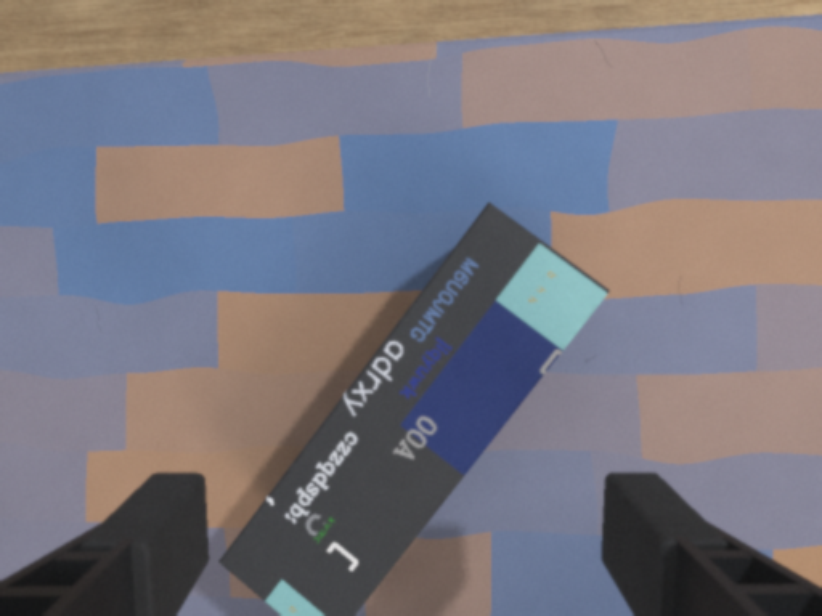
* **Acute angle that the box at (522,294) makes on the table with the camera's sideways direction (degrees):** 53
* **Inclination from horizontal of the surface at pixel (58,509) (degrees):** 0
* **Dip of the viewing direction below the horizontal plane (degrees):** 83
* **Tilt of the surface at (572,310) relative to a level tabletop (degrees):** 0
